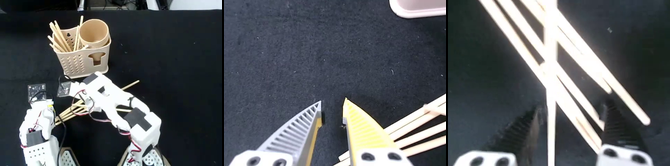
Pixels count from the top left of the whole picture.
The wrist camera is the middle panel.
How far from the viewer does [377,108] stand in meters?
0.143

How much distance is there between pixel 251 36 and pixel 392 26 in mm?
149

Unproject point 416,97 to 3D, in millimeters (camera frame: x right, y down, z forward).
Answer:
(71, 13, 142)

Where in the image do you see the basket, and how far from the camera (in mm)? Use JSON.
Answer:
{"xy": [419, 10], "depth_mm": 154}

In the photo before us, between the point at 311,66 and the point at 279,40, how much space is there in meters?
0.046

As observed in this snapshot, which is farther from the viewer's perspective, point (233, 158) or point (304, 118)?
point (233, 158)

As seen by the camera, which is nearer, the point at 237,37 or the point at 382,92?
the point at 382,92

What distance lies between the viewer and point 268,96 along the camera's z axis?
154 millimetres

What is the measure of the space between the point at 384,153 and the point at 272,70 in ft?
0.428

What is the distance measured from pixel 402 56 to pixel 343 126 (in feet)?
0.278

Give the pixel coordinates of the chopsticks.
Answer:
(419, 124)

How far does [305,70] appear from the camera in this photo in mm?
157

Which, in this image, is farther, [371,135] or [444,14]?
[444,14]

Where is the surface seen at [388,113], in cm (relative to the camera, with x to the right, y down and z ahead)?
(4.7, 2.7, 14.1)

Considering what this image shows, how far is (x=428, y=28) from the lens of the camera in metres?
0.154

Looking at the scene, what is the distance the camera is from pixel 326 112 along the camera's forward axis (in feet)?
0.480

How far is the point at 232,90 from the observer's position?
0.522ft

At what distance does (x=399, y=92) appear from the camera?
0.144m

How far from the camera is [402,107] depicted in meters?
0.141
